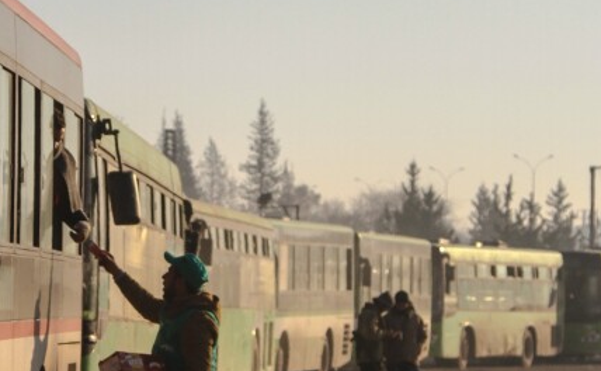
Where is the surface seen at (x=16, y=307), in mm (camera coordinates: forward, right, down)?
(11461, -1481, 632)

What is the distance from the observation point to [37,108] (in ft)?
40.7

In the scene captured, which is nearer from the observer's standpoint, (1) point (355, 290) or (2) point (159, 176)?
(2) point (159, 176)

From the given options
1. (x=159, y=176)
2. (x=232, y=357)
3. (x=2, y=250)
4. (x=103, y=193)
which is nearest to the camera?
(x=2, y=250)

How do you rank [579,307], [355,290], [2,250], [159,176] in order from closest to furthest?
[2,250] → [159,176] → [355,290] → [579,307]

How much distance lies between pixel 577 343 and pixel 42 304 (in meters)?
54.1

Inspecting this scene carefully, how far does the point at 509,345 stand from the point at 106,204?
44827mm

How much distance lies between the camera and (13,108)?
11470 millimetres

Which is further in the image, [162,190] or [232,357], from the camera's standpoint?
[232,357]

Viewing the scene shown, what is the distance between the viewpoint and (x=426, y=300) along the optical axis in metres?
58.7

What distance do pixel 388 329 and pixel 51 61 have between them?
1507cm

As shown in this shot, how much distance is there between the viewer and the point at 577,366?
63205mm

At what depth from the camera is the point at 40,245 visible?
12.5 metres

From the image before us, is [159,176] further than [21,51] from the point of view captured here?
Yes

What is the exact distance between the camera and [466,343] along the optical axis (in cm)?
6046

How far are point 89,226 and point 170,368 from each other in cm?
99

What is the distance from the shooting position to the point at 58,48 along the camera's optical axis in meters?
13.6

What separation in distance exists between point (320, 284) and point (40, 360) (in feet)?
121

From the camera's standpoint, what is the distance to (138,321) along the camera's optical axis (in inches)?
802

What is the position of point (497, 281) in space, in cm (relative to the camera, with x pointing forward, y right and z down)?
(6182, 549, 268)

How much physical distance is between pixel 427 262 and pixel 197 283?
4657 centimetres

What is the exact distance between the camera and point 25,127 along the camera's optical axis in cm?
1194

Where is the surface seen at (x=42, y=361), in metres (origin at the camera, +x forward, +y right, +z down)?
(12.57, -1.47, 1.01)
